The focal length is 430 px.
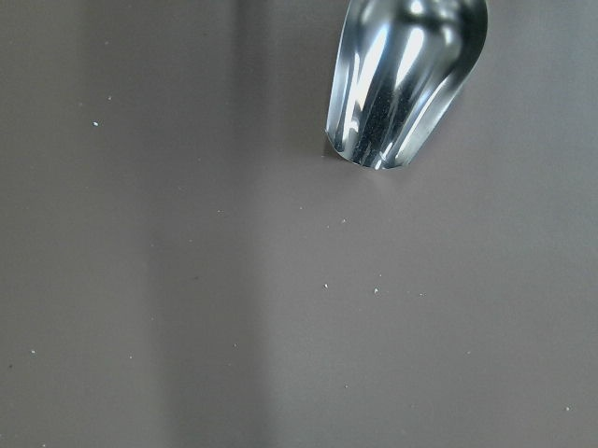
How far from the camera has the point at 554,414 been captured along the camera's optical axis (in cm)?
36.1

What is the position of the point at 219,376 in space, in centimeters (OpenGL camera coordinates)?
(-6.9, -13.1, -36.6)

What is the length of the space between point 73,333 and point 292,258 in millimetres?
197

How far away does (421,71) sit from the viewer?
1.037 ft

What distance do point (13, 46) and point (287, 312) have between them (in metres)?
0.31

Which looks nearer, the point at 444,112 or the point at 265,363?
the point at 444,112

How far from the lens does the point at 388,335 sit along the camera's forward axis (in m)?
0.36

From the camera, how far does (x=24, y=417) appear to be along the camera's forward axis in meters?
0.37

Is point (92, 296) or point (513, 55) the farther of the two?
point (92, 296)

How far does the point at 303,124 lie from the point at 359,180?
63mm

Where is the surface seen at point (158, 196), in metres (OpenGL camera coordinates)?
(-0.115, 0.021, -0.352)

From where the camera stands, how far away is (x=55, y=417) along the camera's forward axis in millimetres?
373

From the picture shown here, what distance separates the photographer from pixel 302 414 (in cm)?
36.7

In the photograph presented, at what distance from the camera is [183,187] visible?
351 millimetres

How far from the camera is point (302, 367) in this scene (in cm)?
36.3

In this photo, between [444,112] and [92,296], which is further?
[92,296]

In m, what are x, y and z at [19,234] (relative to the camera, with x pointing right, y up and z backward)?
(-0.233, -0.010, -0.358)

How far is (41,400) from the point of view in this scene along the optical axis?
37.1 cm

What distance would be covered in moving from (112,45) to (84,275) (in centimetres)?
18.8

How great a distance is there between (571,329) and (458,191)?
14.8cm

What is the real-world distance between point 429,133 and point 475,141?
0.04 metres
